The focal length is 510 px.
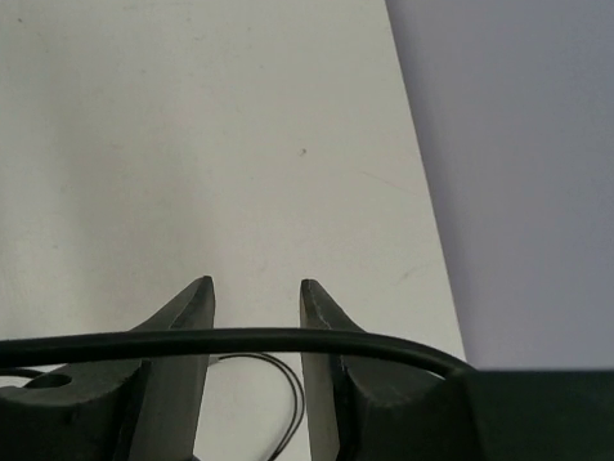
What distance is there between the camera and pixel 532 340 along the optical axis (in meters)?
0.527

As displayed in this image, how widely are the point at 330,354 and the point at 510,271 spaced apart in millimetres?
488

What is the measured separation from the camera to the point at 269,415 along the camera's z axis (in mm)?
420

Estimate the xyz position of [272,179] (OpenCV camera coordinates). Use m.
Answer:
(-0.032, -0.046, 0.460)

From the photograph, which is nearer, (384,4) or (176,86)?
(176,86)

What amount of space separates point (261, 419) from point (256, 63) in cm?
31.8

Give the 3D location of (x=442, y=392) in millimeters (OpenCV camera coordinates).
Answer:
(11, 13, 42)

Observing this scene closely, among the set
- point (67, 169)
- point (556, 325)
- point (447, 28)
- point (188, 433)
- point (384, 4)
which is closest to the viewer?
point (188, 433)

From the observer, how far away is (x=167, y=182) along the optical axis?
1.311 feet

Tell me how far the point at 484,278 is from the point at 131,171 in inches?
15.21

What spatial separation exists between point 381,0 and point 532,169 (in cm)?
26.2

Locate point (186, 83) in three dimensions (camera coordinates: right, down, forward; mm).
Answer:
(-103, -125, 424)

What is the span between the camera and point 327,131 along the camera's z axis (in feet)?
1.670

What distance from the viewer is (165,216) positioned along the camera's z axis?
39.3 centimetres

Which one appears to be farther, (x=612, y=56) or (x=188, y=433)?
(x=612, y=56)

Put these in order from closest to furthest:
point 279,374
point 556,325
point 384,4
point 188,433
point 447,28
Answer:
1. point 188,433
2. point 279,374
3. point 556,325
4. point 447,28
5. point 384,4

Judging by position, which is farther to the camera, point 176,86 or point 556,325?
point 556,325

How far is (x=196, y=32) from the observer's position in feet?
1.436

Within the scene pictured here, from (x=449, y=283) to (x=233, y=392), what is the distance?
11.83 inches

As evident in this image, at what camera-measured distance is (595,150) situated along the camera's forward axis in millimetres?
459

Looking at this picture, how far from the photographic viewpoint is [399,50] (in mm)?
605

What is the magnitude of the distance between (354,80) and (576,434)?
54.1 cm

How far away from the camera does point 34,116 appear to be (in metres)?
0.347
